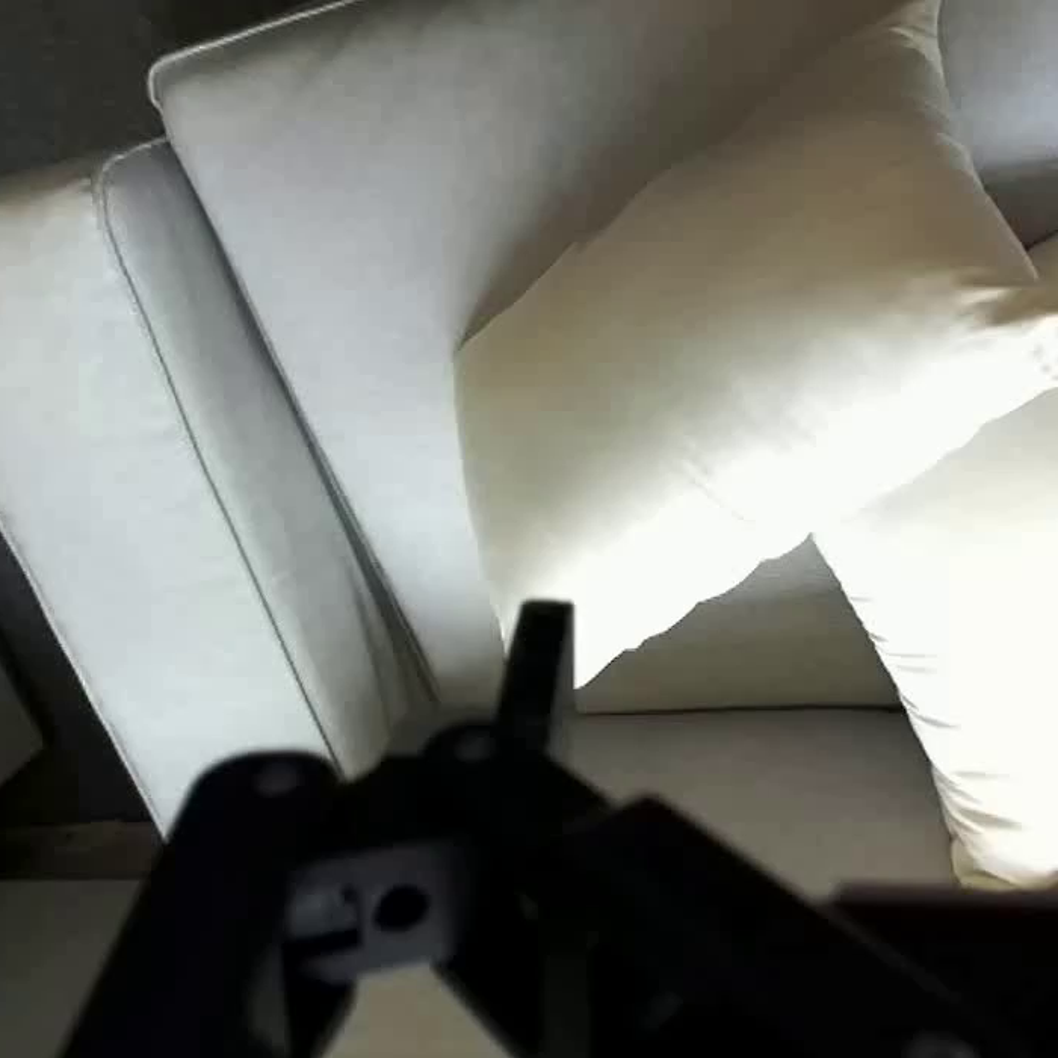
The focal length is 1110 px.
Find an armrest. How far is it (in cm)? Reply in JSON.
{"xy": [106, 440], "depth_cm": 87.6}
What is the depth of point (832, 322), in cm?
55.1
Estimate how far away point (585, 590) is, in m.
0.66
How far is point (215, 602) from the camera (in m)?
0.94
